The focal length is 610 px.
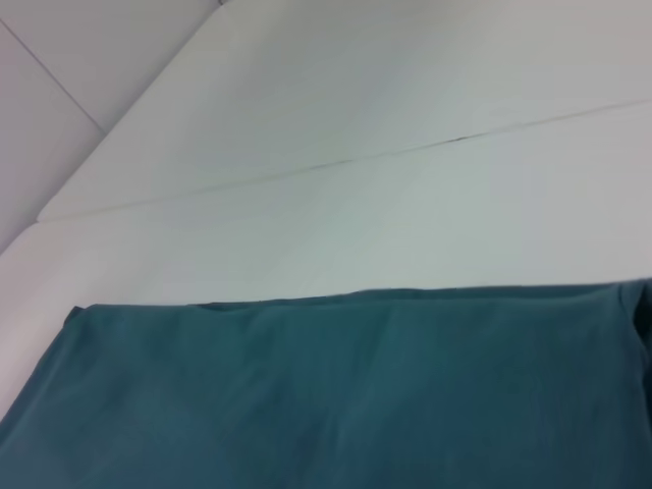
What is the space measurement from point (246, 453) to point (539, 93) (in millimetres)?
330

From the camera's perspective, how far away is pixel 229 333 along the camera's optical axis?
455 millimetres

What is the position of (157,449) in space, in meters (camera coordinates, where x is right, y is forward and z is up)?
(-0.114, 0.406, -0.132)

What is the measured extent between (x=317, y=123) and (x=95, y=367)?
314mm

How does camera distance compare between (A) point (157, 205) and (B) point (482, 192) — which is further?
(A) point (157, 205)

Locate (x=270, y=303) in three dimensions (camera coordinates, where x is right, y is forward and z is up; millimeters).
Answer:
(-45, 457, -41)

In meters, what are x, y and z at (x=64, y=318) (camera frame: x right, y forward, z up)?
(-0.271, 0.632, -0.072)

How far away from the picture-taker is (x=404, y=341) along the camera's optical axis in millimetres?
355

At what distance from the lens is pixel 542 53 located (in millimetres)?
503

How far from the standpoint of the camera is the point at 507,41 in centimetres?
54.6

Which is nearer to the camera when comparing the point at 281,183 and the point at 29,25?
the point at 281,183

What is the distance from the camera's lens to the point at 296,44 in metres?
0.851

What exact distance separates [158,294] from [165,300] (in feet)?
0.054

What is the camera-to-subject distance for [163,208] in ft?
2.281

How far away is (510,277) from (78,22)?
937 mm

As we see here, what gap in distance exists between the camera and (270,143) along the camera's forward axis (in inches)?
26.17

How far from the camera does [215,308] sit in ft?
1.614

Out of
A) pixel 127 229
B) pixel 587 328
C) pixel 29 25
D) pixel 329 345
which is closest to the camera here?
pixel 587 328

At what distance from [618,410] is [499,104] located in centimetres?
28.6

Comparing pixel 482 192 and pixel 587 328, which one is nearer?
pixel 587 328

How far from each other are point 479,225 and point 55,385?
0.374m

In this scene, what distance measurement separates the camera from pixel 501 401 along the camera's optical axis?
11.63 inches

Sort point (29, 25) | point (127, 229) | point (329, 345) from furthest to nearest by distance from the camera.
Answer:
point (29, 25)
point (127, 229)
point (329, 345)
